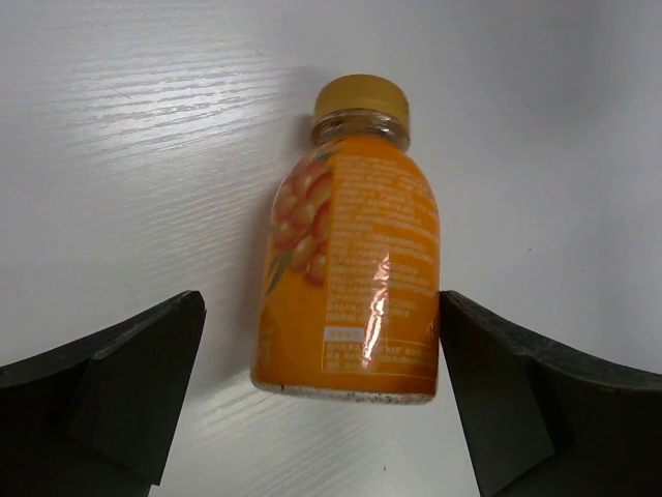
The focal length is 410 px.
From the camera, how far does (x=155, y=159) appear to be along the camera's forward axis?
0.491 feet

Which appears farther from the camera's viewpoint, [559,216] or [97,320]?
[559,216]

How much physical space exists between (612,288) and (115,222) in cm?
31.8

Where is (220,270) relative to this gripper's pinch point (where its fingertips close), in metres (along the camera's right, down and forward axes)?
(-0.039, -0.010, 0.012)

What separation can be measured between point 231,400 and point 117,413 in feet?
0.246

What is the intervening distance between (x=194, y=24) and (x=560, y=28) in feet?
0.752

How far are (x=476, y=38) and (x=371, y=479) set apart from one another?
239 mm

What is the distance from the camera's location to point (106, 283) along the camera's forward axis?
0.143m

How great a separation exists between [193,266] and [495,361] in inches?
4.43

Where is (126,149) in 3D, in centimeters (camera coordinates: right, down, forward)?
(-7.5, -3.8, 14.5)

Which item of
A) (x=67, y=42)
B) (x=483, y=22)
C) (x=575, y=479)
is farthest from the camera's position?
(x=483, y=22)

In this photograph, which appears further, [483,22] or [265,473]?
[483,22]

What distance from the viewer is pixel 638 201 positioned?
30.3cm

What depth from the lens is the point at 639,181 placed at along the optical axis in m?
0.304

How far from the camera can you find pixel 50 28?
13.4cm

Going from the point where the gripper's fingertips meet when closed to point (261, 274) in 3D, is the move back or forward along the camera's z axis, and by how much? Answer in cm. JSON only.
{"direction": "forward", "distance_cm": 2.0}

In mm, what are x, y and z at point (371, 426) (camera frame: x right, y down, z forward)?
(18, 83, 196)

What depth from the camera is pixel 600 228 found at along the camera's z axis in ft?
0.923

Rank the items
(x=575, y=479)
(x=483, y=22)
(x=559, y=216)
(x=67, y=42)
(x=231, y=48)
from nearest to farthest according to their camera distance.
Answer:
(x=575, y=479) → (x=67, y=42) → (x=231, y=48) → (x=483, y=22) → (x=559, y=216)

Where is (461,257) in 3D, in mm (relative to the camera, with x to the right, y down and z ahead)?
(70, 2, 221)

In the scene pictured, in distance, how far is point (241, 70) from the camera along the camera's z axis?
0.163 meters

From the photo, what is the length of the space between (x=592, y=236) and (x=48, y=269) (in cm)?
31.0

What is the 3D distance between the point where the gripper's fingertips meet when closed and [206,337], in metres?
0.048

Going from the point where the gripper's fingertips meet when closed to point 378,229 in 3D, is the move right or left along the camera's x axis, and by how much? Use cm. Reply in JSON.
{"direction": "right", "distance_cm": 1.9}

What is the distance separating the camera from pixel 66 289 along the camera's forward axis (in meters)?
0.137

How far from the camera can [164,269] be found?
0.152 metres

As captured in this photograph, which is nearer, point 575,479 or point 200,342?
point 575,479
